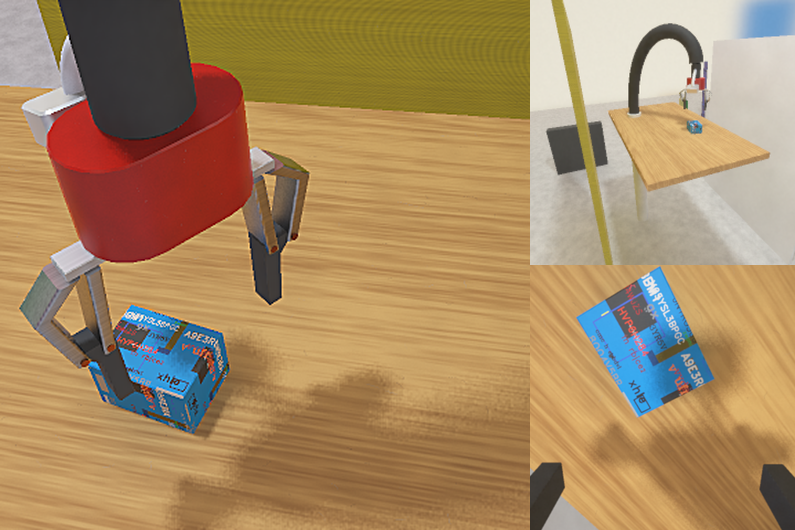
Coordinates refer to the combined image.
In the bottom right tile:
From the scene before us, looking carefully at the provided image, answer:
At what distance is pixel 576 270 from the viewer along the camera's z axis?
19.0cm

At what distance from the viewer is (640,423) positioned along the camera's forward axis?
0.227 metres

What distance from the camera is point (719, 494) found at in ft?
0.819

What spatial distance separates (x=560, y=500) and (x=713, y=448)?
24.83 inches

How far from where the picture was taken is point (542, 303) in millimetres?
197

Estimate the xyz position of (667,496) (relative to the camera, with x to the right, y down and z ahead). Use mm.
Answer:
(4, 96, 250)

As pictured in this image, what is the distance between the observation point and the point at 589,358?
8.27 inches

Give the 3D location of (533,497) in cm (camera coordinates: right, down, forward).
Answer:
(-5.0, 3.9, 10.0)

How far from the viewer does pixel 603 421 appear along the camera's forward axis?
22.7 centimetres

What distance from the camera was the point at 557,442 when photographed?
0.233 m

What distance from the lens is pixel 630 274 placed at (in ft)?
0.628

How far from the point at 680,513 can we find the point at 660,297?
20.2 cm
